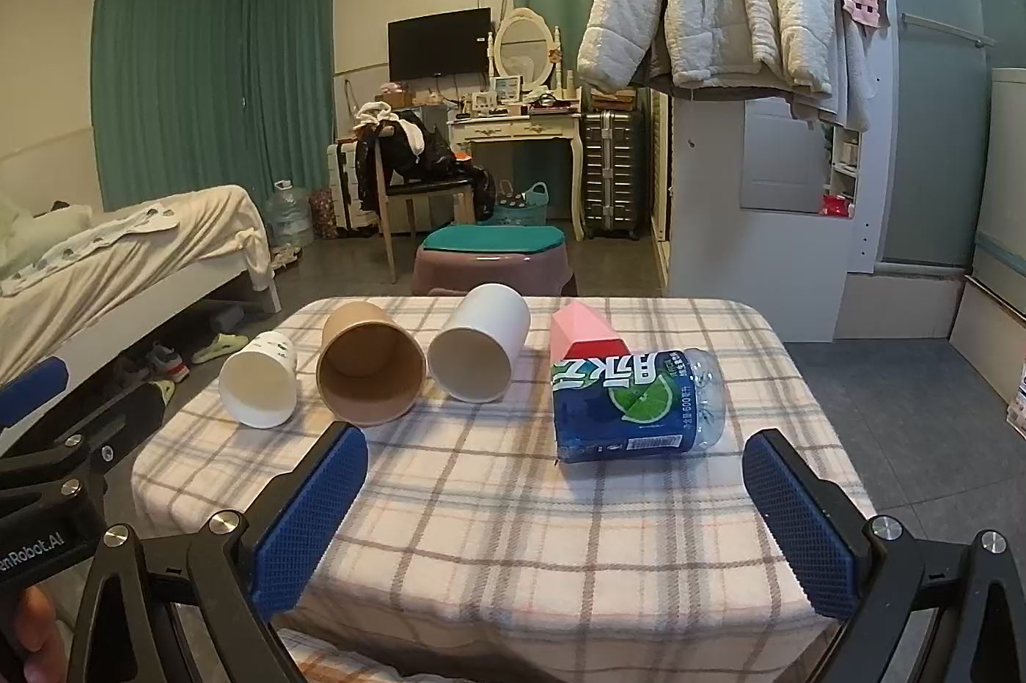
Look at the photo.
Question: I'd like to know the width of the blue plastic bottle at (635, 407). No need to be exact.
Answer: About 7 centimetres

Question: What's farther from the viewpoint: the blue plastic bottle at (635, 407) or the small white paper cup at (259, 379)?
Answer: The small white paper cup

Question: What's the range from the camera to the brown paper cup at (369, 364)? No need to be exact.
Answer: About 39 centimetres

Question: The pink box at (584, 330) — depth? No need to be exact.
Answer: About 34 centimetres

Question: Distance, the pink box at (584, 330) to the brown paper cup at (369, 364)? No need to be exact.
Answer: About 20 centimetres

